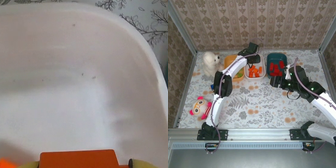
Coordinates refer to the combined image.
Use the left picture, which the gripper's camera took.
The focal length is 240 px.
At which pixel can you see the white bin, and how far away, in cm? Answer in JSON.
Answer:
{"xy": [64, 65], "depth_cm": 17.8}

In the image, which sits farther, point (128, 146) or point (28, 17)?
point (128, 146)

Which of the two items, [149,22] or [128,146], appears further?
[149,22]

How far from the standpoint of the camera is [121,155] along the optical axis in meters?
0.178

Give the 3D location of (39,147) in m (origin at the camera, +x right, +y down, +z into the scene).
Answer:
(-0.032, 0.045, 0.165)

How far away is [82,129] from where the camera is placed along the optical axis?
0.175 m

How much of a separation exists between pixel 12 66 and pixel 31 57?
0.048 feet

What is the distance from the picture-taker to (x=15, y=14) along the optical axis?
0.122m

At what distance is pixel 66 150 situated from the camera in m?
0.172

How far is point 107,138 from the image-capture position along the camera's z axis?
17.9cm

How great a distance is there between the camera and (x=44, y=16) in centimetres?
13.0

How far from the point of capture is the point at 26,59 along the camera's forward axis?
0.548 feet

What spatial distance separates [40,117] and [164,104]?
3.38 inches

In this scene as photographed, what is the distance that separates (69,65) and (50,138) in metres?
0.056

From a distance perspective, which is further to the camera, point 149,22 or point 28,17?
point 149,22

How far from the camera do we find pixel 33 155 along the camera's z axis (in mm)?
163

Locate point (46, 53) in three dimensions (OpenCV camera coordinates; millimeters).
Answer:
(-27, -22, 169)

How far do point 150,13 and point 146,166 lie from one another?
166 millimetres
